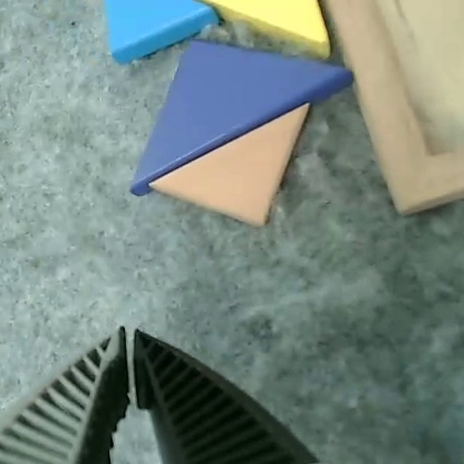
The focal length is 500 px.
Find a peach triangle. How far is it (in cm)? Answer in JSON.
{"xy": [235, 172], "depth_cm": 13.6}
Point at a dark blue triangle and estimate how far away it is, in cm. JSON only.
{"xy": [230, 106], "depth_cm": 13.7}
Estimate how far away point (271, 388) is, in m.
0.135
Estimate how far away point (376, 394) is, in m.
0.126
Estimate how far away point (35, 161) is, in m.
0.172
